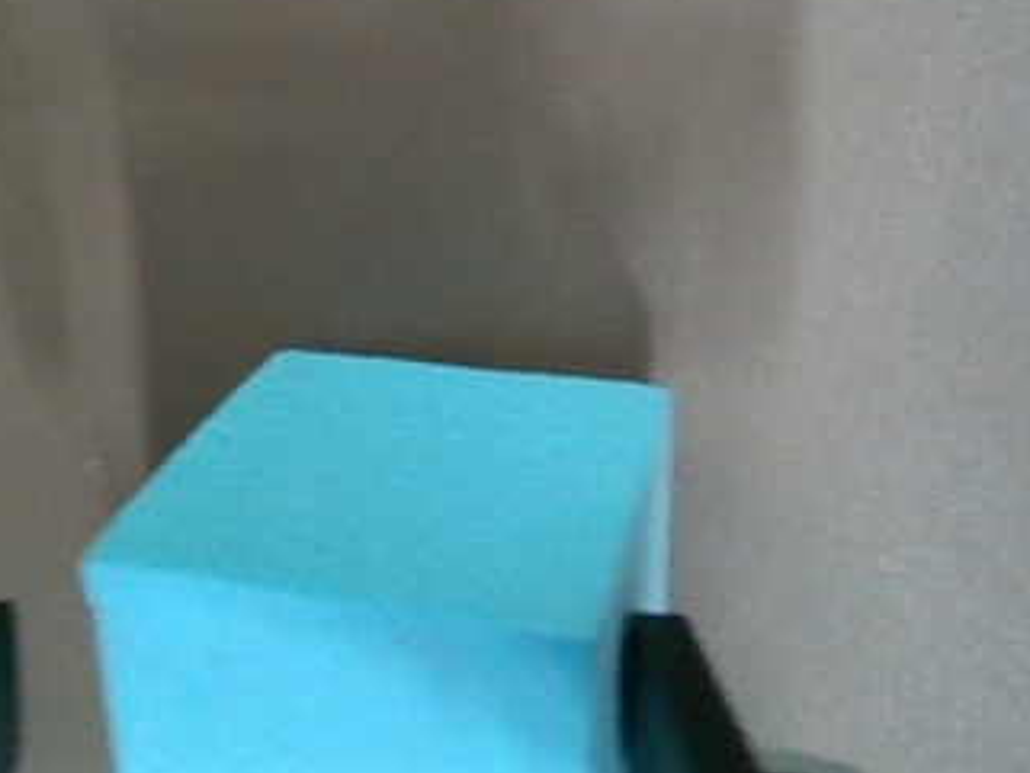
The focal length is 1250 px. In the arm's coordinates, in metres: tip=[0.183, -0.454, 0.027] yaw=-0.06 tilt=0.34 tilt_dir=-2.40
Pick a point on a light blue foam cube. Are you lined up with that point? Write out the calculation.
Light blue foam cube: pixel (373, 675)
Going straight down, the gripper lands at: (323, 692)
Error right in the image: about 0.014 m
Error up in the image: about 0.024 m
Image right, in the arm's axes = (cos(yaw), sin(yaw)) = (cos(-0.06), sin(-0.06)) = (0.998, -0.060)
Image up, in the arm's axes = (-sin(yaw), cos(yaw)) = (0.060, 0.998)
Move = error right * image right + error up * image up = 0.014 * (0.998, -0.060) + 0.024 * (0.060, 0.998) = (0.015, 0.023) m
New position = tip + move = (0.183, -0.454) + (0.015, 0.023) = (0.198, -0.431) m
Distance to move = sqrt(0.015^2 + 0.023^2) = 0.027 m
Lined up (within 0.02 m)? 0.027 >= 0.02, so no
